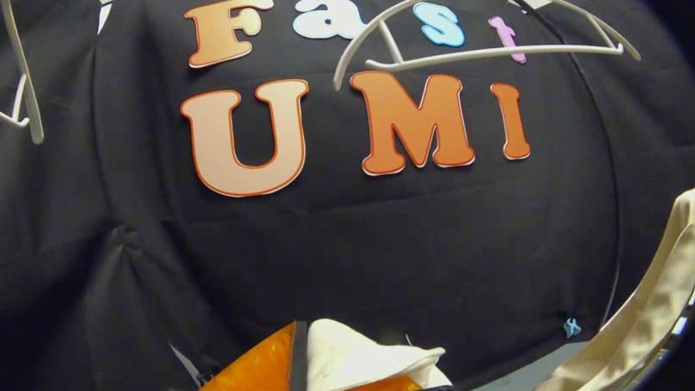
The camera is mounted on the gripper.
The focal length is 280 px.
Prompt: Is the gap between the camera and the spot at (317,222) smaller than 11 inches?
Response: No

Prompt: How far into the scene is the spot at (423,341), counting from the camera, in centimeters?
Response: Its depth is about 70.9 centimeters.

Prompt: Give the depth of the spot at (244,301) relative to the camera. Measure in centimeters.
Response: That's 62.4 centimeters.

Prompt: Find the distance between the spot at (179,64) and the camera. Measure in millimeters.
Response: Close to 574 millimeters.

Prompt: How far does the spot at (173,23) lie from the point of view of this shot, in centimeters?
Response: 55.6 centimeters or so.

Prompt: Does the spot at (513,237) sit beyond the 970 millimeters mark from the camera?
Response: No

